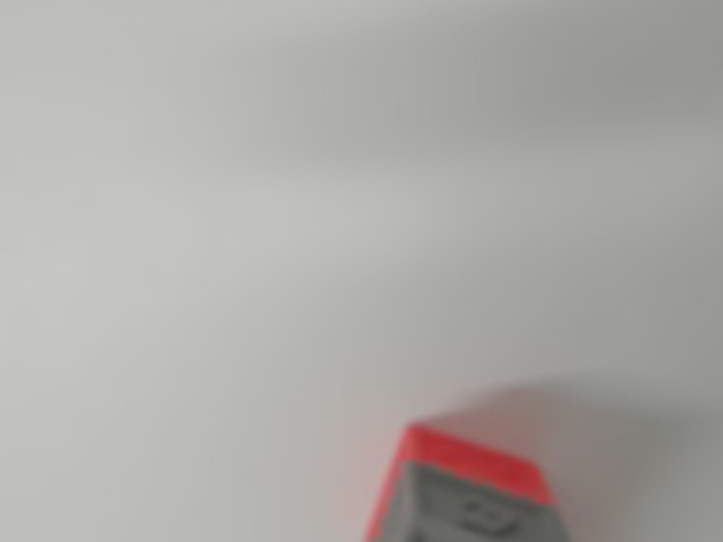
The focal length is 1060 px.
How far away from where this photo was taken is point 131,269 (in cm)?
40.5

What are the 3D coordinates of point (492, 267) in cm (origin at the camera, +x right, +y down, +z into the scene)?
(4.9, -0.1, 40.2)

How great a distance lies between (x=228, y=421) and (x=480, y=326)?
10.5 cm

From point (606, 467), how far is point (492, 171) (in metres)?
0.123

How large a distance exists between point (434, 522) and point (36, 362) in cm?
18.2

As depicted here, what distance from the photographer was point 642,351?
1.330 feet

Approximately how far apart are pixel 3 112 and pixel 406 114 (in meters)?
0.149

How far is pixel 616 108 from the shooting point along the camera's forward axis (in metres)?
0.394

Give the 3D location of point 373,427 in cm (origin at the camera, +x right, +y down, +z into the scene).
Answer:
(0.5, 6.1, 41.2)

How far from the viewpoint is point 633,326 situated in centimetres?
40.4

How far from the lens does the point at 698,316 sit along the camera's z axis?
15.87 inches

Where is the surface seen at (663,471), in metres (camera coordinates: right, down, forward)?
(0.117, 0.078, 0.412)

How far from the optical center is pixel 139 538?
419 mm

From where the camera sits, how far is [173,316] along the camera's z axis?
1.334 feet

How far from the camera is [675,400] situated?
40.8 centimetres

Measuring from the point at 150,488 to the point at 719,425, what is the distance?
0.731ft

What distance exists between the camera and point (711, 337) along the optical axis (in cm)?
40.4

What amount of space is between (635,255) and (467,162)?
7.2 cm
